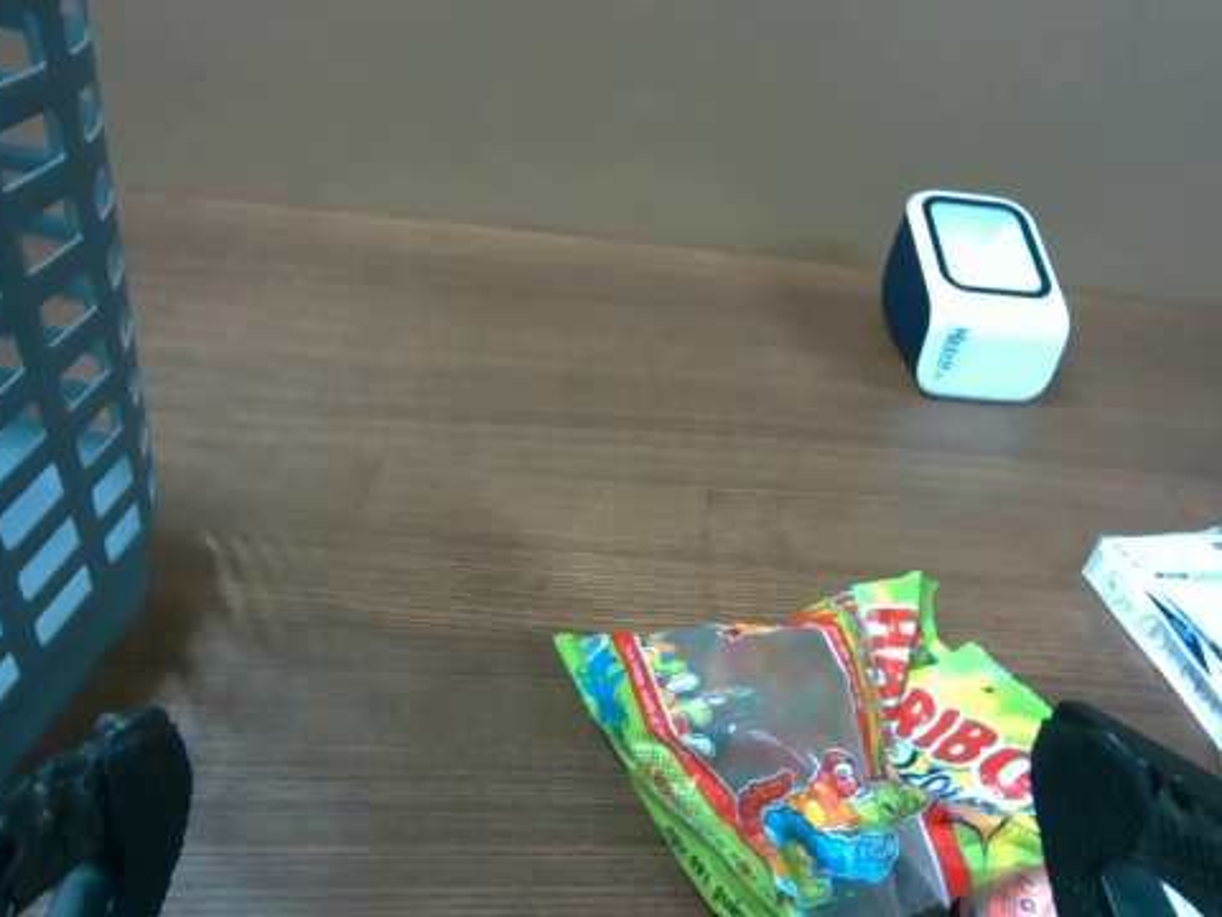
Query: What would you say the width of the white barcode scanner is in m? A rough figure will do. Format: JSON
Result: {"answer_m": 0.11}
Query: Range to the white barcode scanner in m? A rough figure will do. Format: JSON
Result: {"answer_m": 0.48}
